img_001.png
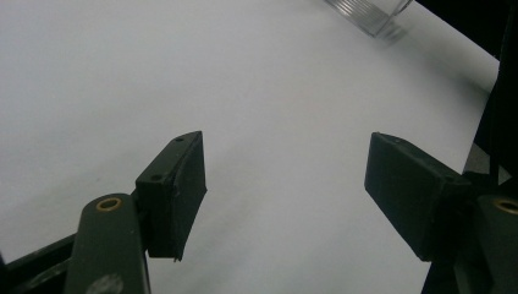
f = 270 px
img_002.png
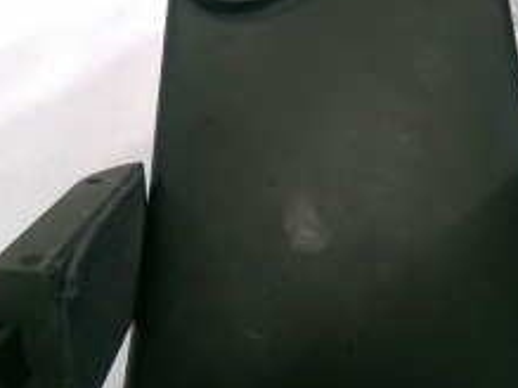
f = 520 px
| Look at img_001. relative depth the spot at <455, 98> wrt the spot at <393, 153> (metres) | 0.24 |
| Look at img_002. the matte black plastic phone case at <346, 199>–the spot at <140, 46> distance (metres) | 0.15 |
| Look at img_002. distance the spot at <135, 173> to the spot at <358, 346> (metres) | 0.05 |
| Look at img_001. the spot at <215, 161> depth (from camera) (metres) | 0.18 |
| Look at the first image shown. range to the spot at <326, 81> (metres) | 0.26 |
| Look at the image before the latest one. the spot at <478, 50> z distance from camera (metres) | 0.45 |
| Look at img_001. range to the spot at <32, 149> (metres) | 0.14 |
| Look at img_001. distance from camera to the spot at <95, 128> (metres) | 0.16 |
